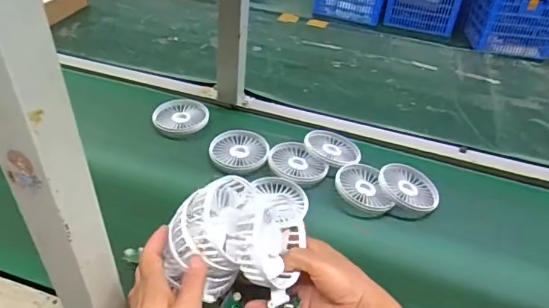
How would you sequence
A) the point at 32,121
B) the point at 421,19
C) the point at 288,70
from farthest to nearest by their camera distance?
the point at 421,19 > the point at 288,70 > the point at 32,121

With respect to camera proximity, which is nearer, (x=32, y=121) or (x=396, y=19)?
(x=32, y=121)

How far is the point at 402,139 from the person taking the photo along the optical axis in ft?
2.429

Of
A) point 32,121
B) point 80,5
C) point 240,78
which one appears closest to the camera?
point 32,121

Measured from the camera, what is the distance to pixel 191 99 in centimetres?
74.4

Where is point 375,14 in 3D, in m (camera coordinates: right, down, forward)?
(0.557, -0.771, 2.500)

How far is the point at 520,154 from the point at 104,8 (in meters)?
0.879

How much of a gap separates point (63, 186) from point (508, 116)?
2.341ft

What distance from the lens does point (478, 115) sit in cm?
76.9

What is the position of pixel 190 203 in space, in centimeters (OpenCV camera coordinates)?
(-8.1, 4.8, 43.6)

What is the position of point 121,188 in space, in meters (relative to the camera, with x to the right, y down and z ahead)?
(-0.214, 0.048, 0.630)

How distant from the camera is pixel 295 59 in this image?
34.93 inches

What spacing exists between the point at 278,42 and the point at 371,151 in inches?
14.33

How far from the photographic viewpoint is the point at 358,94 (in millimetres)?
811

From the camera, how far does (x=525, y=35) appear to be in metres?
2.195

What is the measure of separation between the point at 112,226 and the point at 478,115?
0.608 meters

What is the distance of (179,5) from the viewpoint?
3.467 feet

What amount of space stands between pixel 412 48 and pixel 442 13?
1621 mm

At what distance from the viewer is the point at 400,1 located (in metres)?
2.447

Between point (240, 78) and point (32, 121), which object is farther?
point (240, 78)

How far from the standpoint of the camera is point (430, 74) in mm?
877

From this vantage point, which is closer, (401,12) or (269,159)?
(269,159)

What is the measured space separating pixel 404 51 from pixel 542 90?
272mm
